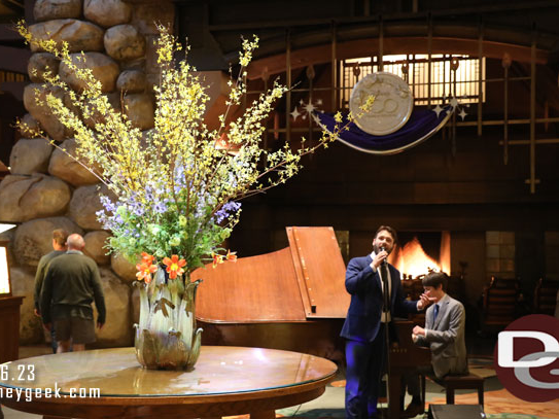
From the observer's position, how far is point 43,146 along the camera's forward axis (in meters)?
9.19

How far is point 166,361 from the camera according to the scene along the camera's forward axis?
9.91 ft

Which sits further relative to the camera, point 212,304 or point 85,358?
point 212,304

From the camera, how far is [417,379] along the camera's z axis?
5.23 meters

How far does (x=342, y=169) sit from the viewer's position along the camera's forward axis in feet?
39.3

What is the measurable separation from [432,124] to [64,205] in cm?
451

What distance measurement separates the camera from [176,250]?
3.10 metres

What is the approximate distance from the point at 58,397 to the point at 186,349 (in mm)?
636

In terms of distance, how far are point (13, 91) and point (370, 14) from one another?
15.5 feet

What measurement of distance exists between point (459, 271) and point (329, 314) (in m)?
6.78

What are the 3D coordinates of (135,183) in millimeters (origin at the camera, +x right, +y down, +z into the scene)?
(-591, -105, 3006)

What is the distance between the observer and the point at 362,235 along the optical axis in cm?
1214

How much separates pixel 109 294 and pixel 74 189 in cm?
145

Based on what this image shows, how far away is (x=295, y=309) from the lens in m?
5.47

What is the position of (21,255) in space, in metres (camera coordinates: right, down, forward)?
(-3.14, 0.56, 8.92)

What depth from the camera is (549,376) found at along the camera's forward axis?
20.3 ft

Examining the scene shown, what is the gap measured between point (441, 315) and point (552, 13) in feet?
14.9

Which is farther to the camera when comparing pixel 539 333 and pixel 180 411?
pixel 539 333

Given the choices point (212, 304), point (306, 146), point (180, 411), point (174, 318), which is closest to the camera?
point (180, 411)

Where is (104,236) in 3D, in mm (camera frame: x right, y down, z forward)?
(-2075, 317, 8696)

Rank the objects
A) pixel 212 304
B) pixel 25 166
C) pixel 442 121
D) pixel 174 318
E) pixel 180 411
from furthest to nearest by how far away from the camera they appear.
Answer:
pixel 25 166 > pixel 442 121 > pixel 212 304 > pixel 174 318 > pixel 180 411

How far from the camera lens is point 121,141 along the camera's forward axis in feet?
9.76
